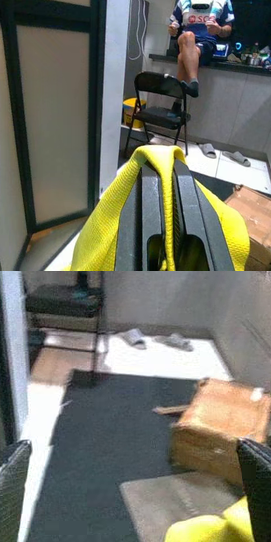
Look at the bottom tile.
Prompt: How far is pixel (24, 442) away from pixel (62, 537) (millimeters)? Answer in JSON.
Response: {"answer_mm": 1049}

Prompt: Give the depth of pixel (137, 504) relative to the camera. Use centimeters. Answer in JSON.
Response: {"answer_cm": 120.0}

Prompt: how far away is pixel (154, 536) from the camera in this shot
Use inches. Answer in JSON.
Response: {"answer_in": 43.7}

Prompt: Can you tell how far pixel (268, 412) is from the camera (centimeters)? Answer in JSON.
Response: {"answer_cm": 135.3}

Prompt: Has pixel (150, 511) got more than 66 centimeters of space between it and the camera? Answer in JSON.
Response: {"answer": true}

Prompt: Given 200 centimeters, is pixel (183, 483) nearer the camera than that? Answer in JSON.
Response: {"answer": true}

